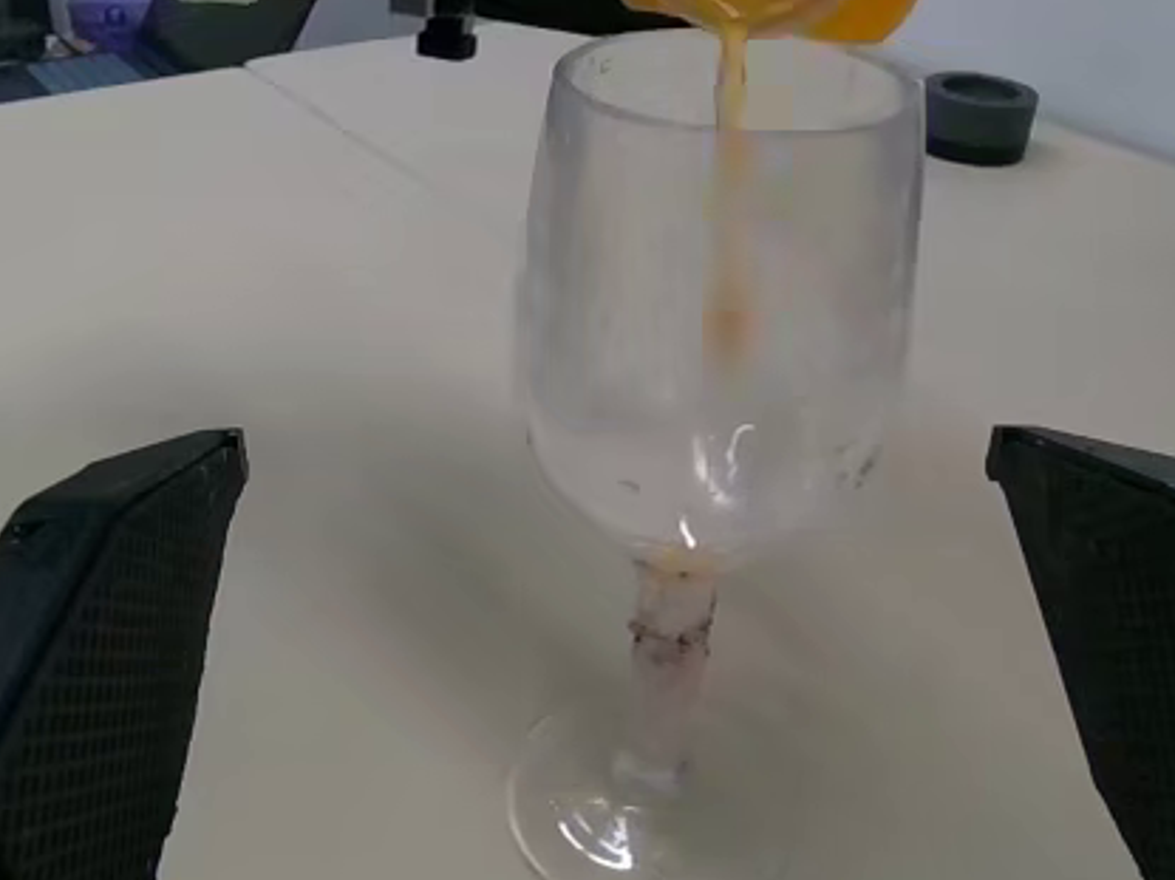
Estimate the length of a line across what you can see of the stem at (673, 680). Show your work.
Actual span ≈ 1.5 cm
Endpoints: (633, 676), (701, 684)
Span in the image = √((701 - 633)² + (684 - 676)²) = 68 px
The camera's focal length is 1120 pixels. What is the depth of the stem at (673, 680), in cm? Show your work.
Distance = focal length × actual span / span in the image = 1120 × 1.5 / 68 = 24.7 cm
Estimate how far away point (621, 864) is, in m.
0.251
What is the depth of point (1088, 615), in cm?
8.7
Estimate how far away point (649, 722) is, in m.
0.252
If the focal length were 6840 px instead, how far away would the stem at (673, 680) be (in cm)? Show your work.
Distance = focal length × actual span / span in the image = 6840 × 1.5 / 68 = 150.9 cm
